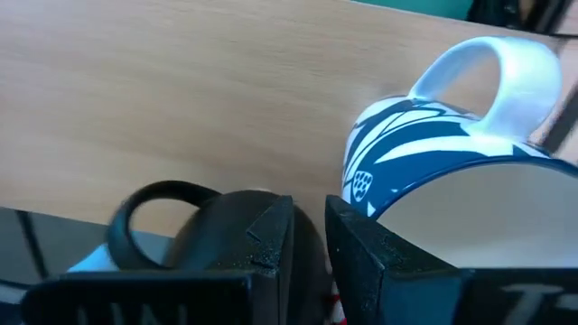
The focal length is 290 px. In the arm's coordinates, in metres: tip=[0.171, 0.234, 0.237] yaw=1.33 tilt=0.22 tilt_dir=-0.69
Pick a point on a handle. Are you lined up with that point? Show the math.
Handle: at (129, 257)
Where the gripper would land: (318, 112)
Gap right in the image: about -0.086 m
Gap up in the image: about -0.037 m
Image right, in the arm's axes = (cos(yaw), sin(yaw)) = (cos(1.33), sin(1.33)) = (0.238, 0.971)
Image up, in the arm's axes = (-sin(yaw), cos(yaw)) = (-0.971, 0.238)
Move = gap right * image right + gap up * image up = -0.086 * (0.238, 0.971) + (-0.037) * (-0.971, 0.238) = (0.015, -0.092) m
Target = tip + move = (0.171, 0.234) + (0.015, -0.092) = (0.186, 0.142) m
Distance to move = sqrt(0.015^2 + (-0.092)^2) = 0.093 m
Lined up (within 0.02 m)? 0.093 >= 0.02, so no
